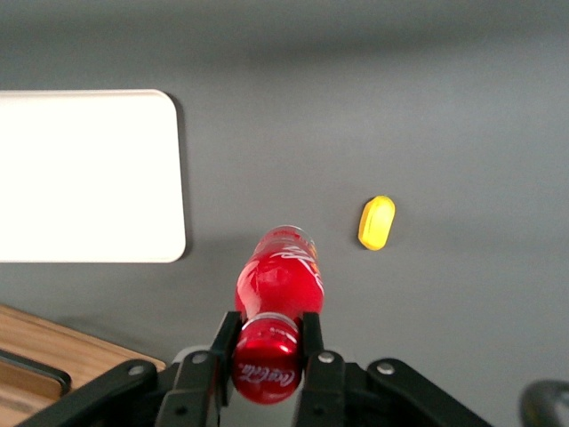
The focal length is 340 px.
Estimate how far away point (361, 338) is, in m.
0.586
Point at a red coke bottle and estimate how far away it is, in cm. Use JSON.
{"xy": [276, 278], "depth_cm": 17.4}
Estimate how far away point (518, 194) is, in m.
0.531
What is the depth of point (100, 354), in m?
0.564
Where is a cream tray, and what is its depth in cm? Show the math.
Pixel: (84, 173)
Opposite edges: (95, 91), (95, 262)
Size in the image = 262 - 91 = 171 px
Physical size ~ 27.1 cm
Distance = focal length * physical size / size in the image = 340 * 27.1 / 171 = 53.9 cm
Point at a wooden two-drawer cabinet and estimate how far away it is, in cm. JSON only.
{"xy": [45, 351], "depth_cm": 52.8}
